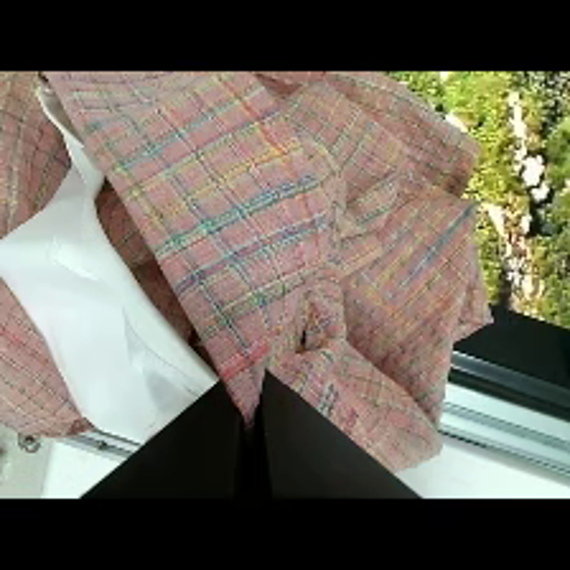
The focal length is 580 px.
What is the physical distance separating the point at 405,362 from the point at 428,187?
11.3 centimetres

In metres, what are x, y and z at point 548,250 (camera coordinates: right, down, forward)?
(0.198, -0.043, 0.384)

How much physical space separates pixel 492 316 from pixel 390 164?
13.7cm

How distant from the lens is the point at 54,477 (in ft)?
1.611

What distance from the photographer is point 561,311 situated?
0.393 m

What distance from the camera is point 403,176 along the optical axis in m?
0.357

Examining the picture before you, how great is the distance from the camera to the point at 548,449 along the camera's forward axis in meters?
0.421

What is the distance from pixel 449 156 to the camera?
0.357 meters

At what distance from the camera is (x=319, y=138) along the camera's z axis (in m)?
0.321

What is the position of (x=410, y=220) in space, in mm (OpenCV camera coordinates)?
(99, -58, 351)

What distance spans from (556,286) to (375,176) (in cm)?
15.2

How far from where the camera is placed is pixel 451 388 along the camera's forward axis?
0.421m

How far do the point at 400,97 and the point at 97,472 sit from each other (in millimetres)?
361

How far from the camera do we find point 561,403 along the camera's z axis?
410mm

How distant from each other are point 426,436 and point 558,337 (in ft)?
0.387

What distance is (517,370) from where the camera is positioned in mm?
410

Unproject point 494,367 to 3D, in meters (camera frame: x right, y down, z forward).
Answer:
(0.174, 0.036, 0.412)

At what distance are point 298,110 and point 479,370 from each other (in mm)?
224
